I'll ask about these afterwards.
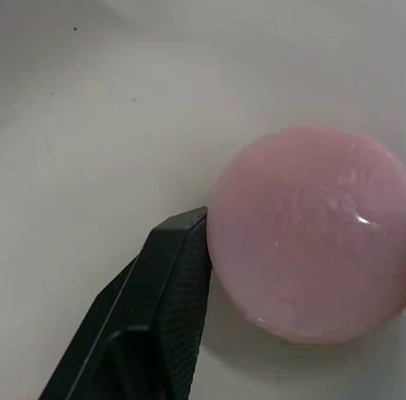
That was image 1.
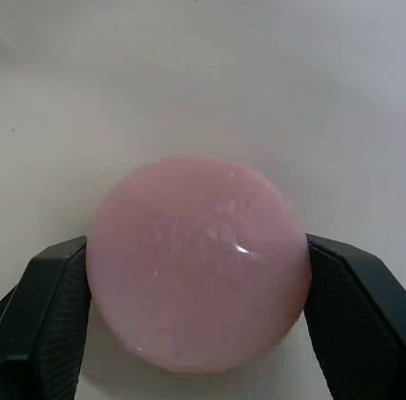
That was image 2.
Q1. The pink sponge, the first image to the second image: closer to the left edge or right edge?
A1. left edge

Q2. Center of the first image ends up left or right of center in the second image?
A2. left

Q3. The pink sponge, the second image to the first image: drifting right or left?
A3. right

